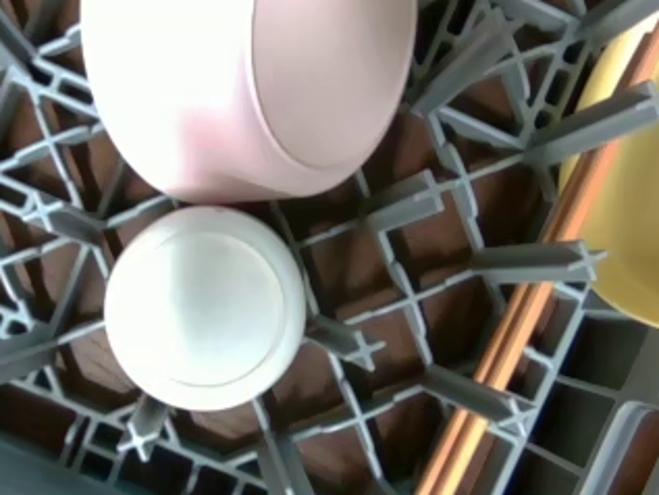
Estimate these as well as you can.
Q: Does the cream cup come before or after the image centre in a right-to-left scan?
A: after
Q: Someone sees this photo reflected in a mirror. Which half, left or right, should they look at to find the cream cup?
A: right
